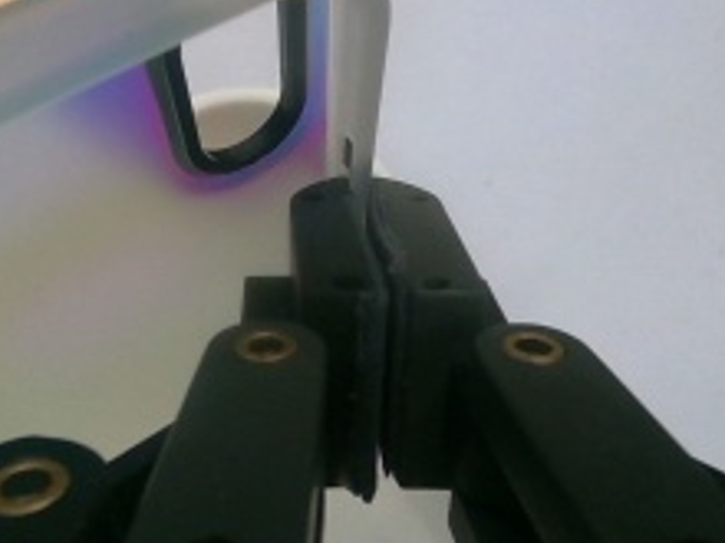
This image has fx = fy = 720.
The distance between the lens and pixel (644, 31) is 262 mm.
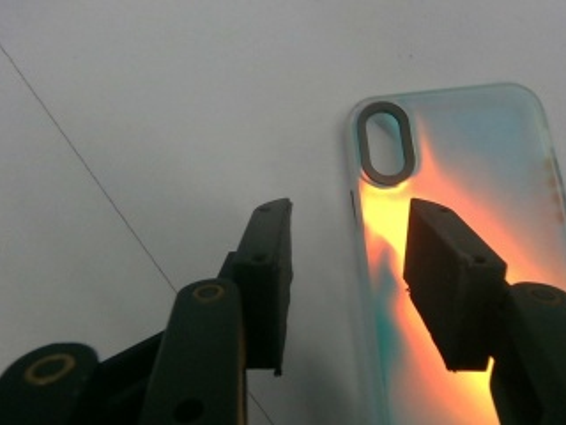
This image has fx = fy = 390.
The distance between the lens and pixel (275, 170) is 151 mm.
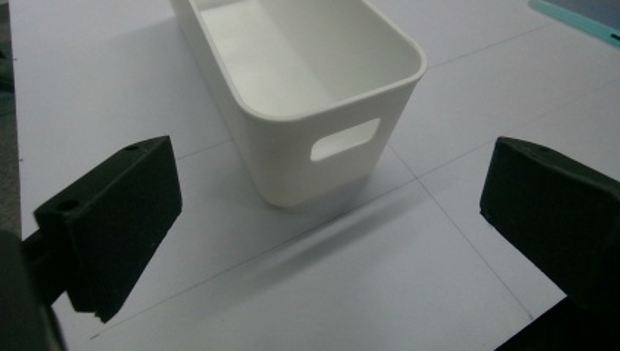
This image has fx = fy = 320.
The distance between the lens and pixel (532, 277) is 196 mm.
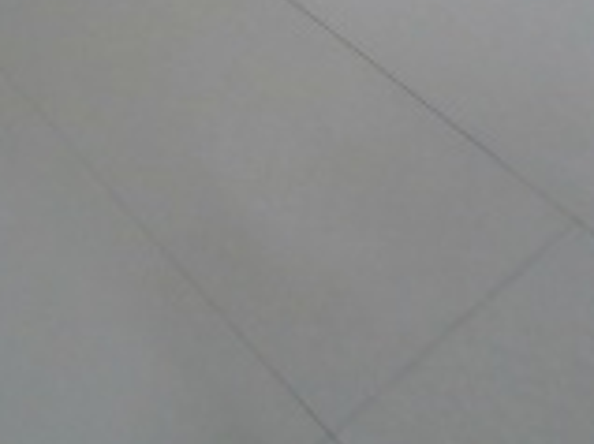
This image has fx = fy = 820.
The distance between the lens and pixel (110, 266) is 229 mm.
